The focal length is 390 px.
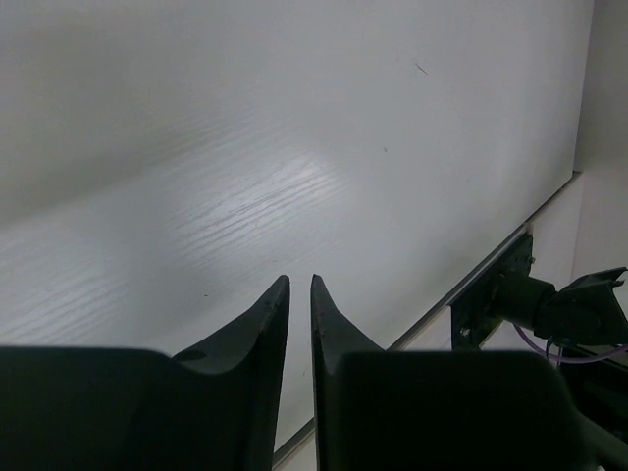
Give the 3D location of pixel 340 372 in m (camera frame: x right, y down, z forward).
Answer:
(0.003, 0.014, 0.040)

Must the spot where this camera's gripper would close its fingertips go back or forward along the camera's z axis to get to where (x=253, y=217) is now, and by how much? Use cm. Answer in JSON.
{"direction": "forward", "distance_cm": 9.2}

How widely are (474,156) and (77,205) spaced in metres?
0.36

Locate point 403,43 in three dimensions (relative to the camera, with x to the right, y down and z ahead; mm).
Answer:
(68, -147, 288)

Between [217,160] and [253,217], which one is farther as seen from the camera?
[253,217]

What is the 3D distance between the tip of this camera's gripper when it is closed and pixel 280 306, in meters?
0.03

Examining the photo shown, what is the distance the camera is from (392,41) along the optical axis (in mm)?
281

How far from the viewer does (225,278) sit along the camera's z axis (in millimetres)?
240

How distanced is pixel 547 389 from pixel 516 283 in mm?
492

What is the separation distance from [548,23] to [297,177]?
1.250 ft

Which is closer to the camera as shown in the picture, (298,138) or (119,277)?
(119,277)

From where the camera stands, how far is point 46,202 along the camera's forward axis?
0.555 ft

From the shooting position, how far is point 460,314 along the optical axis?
0.44 metres

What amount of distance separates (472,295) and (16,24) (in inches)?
17.95

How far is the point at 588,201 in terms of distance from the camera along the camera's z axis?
64.2 centimetres

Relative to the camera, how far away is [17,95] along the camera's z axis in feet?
0.50

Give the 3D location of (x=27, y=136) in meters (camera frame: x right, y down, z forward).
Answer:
(-0.119, -0.043, 0.159)

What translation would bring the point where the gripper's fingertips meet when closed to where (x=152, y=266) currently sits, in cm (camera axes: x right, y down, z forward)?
(-8.1, -0.2, 5.8)

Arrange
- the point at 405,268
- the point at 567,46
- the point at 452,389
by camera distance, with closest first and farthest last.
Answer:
the point at 452,389, the point at 405,268, the point at 567,46

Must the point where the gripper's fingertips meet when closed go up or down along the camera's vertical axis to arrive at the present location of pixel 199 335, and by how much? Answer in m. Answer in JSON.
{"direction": "down", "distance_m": 0.043}

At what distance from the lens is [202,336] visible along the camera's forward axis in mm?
240

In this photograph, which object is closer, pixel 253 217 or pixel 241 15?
pixel 241 15

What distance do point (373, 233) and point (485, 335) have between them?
0.29 m

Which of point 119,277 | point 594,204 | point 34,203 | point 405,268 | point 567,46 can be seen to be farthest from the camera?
point 594,204

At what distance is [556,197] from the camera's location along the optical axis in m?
0.57

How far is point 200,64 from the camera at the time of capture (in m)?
0.20

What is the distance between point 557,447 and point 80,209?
198mm
